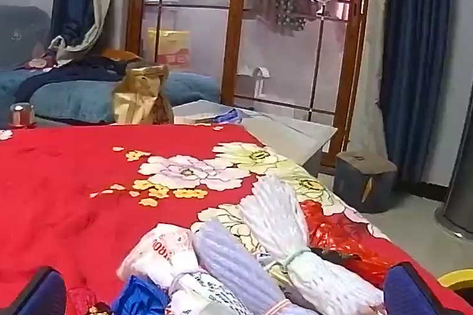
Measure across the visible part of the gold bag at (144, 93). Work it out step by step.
Real size ~ 15.7 cm
Endpoints: (113, 95), (164, 93)
Size in the image = sqrt((164 - 113)**2 + (95 - 93)**2) = 51 px
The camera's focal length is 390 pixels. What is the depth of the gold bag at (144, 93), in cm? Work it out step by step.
Distance = focal length * real size / size in the image = 390 * 15.7 / 51 = 120.1 cm
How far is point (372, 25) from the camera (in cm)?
189.6
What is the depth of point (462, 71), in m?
1.851
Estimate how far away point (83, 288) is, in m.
0.303
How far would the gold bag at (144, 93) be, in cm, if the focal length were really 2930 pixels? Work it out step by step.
Distance = focal length * real size / size in the image = 2930 * 15.7 / 51 = 902.0 cm
